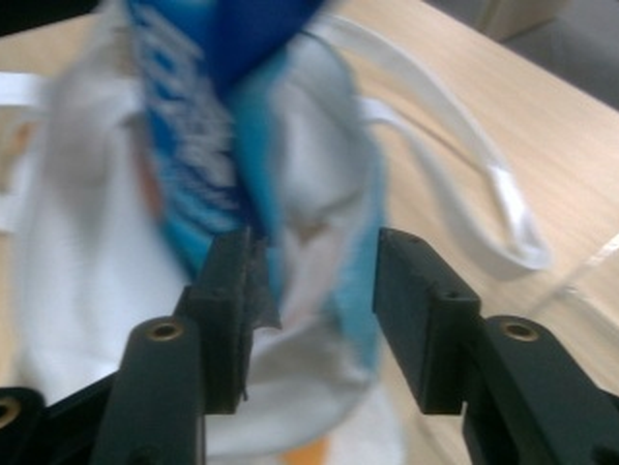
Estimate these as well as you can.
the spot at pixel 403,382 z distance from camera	25 cm
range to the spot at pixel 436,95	42 cm
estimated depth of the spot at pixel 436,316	7 cm
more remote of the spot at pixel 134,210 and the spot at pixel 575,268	the spot at pixel 575,268
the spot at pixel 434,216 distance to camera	33 cm
